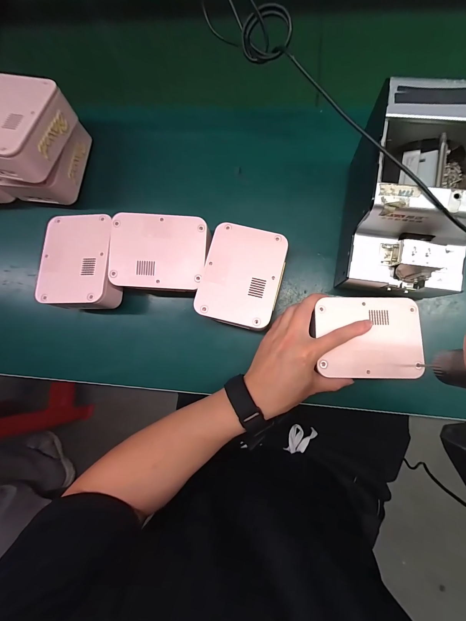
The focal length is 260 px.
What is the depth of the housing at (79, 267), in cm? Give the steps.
Opposite edges: (79, 214), (79, 308)
Actual span ≈ 13.3 cm
Span in pixels = 308 - 214 = 94 px
Depth = focal length * actual span / span in pixels = 260 * 13.3 / 94 = 36.8 cm
